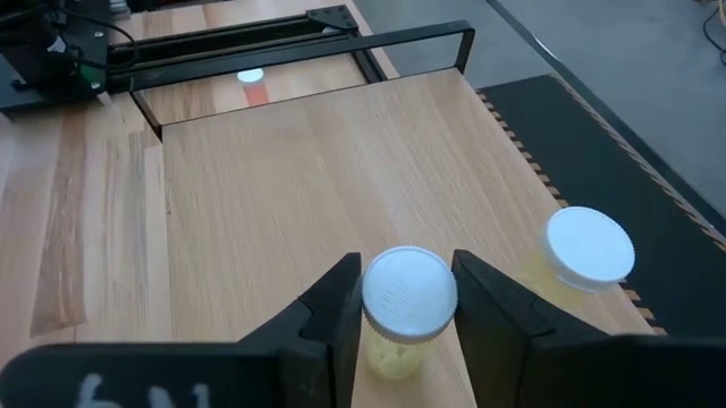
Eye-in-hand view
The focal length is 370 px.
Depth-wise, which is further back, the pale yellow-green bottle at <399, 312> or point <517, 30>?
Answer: point <517, 30>
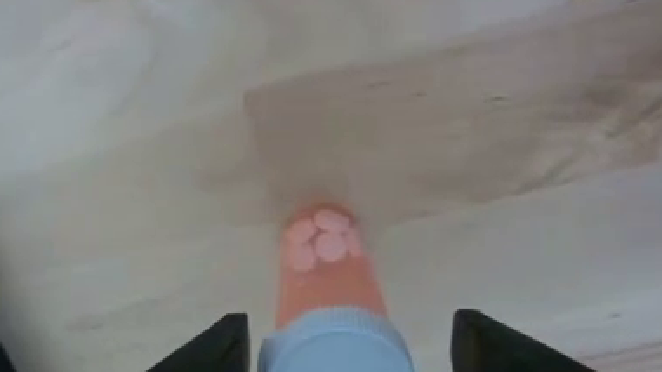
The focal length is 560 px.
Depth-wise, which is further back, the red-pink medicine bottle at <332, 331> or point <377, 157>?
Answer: point <377, 157>
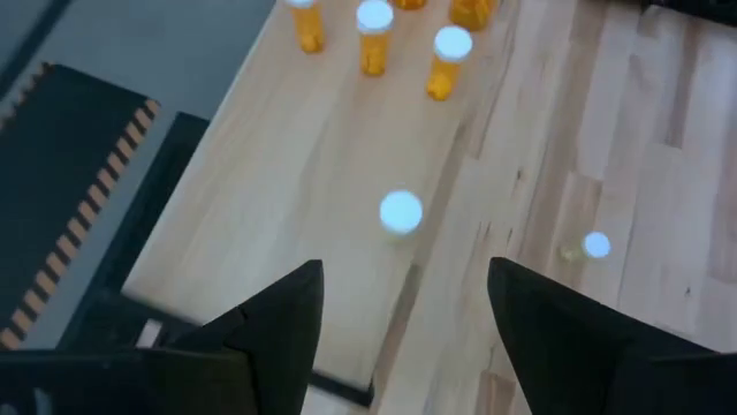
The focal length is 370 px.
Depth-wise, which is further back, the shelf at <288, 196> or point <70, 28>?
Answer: point <70, 28>
